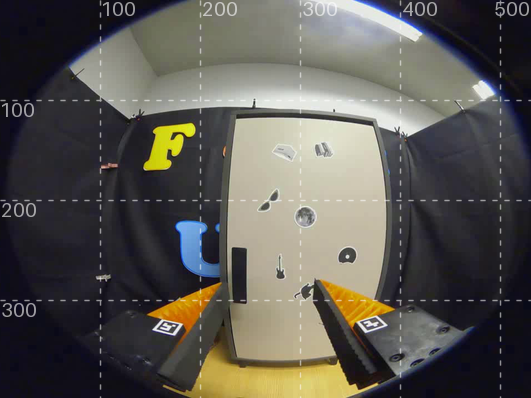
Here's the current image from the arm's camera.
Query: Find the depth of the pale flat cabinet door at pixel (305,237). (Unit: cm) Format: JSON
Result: {"result_cm": 35.4}
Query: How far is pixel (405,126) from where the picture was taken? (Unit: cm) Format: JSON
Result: {"result_cm": 103.3}
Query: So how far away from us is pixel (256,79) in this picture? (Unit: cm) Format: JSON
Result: {"result_cm": 105.1}
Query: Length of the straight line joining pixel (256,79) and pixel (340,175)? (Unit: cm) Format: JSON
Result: {"result_cm": 119.0}
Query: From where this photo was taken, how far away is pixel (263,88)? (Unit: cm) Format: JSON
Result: {"result_cm": 103.3}
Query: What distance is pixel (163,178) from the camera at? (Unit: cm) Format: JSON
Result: {"result_cm": 83.2}
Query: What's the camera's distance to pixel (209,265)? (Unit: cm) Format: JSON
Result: {"result_cm": 76.7}
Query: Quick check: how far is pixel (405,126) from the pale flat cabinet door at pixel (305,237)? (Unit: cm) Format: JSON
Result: {"result_cm": 147.4}
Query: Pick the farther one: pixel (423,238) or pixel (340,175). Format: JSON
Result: {"result": "pixel (423,238)"}
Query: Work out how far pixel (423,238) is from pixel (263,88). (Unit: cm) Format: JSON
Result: {"result_cm": 155.1}
